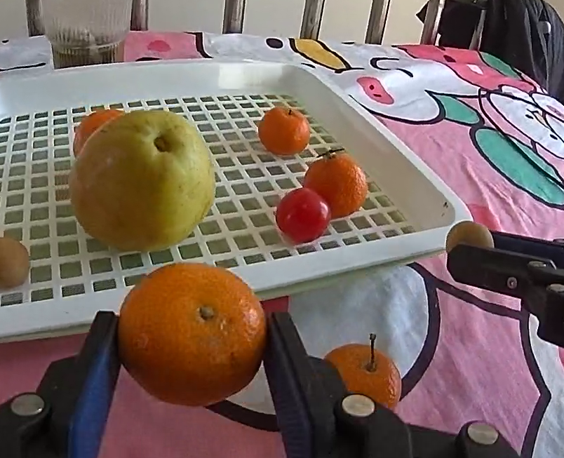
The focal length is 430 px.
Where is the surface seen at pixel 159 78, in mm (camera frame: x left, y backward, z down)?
(101, -342, -129)

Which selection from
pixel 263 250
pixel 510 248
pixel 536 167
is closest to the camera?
pixel 510 248

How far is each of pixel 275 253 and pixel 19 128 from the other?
0.217m

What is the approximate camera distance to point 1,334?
5.34 inches

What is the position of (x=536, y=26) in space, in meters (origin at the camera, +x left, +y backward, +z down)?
(-0.556, -0.713, -0.398)

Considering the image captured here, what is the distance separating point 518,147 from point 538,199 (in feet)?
0.335

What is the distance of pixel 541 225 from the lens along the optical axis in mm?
340

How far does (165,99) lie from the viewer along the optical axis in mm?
345

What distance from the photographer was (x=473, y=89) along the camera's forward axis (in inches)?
22.73

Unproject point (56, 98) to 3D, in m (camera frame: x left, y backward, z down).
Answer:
(0.181, -0.307, -0.108)

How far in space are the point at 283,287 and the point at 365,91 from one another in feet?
1.104

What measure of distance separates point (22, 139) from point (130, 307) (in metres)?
0.240

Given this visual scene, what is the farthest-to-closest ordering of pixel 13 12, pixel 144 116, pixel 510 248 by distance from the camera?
pixel 13 12 > pixel 510 248 > pixel 144 116

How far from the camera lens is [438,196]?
0.273 m

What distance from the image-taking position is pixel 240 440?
0.165 meters

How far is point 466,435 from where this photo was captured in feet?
0.238

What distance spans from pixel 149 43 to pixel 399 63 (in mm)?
348

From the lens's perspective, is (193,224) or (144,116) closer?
(144,116)

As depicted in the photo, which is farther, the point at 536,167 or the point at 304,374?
the point at 536,167

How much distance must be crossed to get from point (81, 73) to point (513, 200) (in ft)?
1.304

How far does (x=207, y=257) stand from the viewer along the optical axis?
222mm

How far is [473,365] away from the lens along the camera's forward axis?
21.8cm

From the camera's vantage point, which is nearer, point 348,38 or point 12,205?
point 12,205
